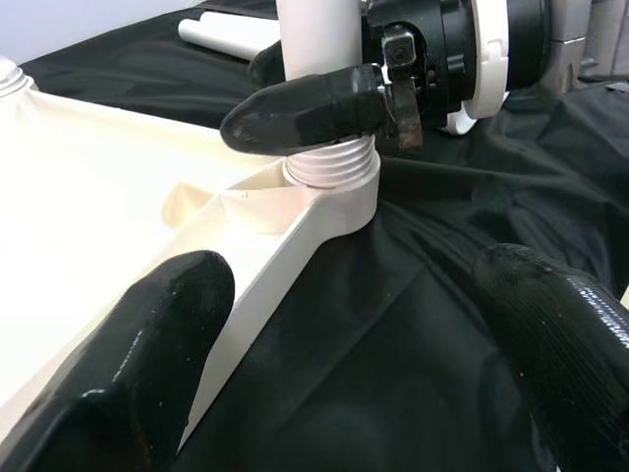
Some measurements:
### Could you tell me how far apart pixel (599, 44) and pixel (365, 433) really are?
17.8 centimeters.

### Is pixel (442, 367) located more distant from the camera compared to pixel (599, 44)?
Yes.

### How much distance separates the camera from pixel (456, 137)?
30.0 centimeters.

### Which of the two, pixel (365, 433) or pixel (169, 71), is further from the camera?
Pixel (169, 71).

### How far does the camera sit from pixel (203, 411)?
16.9 centimeters.

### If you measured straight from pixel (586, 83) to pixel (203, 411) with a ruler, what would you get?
20.8 centimeters.

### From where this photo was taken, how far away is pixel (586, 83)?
15.7 centimeters.

